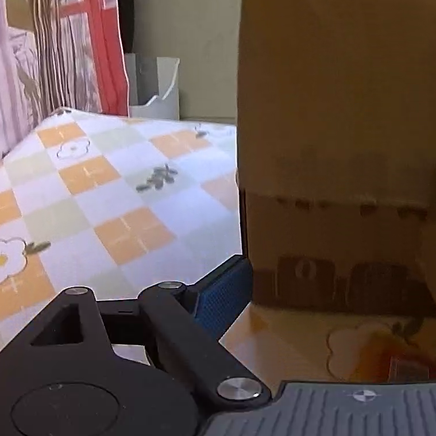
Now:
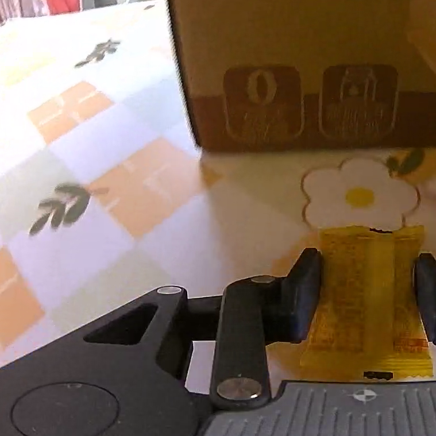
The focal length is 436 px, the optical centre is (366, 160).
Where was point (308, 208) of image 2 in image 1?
[331, 360]
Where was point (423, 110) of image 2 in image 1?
[424, 294]
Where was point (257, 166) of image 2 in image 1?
[294, 320]
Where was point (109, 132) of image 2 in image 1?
[173, 268]
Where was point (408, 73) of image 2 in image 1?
[416, 271]
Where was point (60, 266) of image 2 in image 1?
hidden
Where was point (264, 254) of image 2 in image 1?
hidden
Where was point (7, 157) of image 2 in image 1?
[80, 269]
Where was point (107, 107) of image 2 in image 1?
[169, 241]
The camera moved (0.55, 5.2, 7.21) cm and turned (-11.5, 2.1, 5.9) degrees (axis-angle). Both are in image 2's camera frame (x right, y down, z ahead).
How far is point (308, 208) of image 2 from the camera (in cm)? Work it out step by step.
Same point in image 1: (331, 360)
Lens distortion: too large to triangulate
Depth by eye ≈ 19.8 cm
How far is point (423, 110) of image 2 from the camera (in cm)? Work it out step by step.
Same point in image 1: (424, 294)
Lens distortion: too large to triangulate
Depth by eye ≈ 21.3 cm
